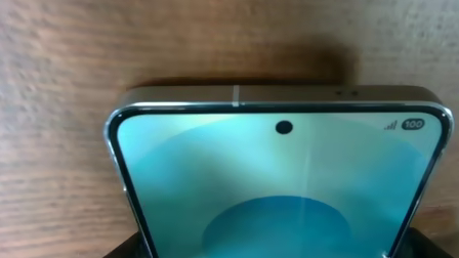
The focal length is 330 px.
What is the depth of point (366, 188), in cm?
7.3
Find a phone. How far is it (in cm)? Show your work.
Location: (276, 173)
Opposite edges: (129, 199), (419, 199)
Apparent size = 419 − 129 = 290 px
Actual size ≈ 6.6 cm
Depth = focal length × actual size / apparent size = 330 × 6.6 / 290 = 7.5 cm
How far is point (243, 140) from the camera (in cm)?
6.3
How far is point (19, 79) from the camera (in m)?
0.063
